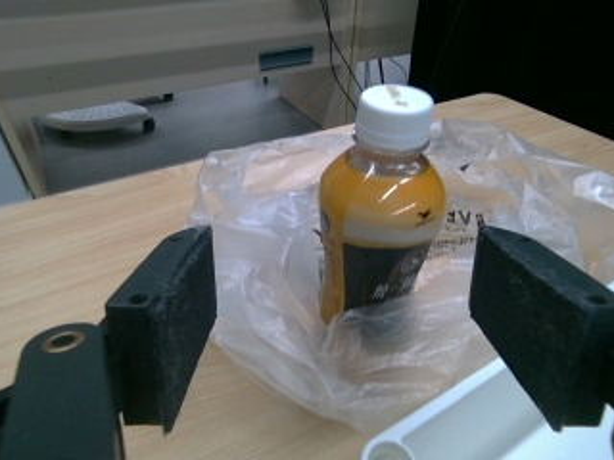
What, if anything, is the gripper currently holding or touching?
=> The gripper is not holding anything, as its jaws are open.
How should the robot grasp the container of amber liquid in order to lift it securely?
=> Grip its sides firmly, keeping it upright.
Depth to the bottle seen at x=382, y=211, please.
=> About 172 mm.
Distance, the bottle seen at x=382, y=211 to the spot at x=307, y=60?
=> About 1476 mm.
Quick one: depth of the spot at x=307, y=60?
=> About 1515 mm.
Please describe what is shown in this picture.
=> A bottle of amber-coloured drink with a white cap stands on a crumpled translucent plastic bag on a wooden table, between the dark jaws of a gripper.
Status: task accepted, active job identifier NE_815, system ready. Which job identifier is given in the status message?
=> NE_815
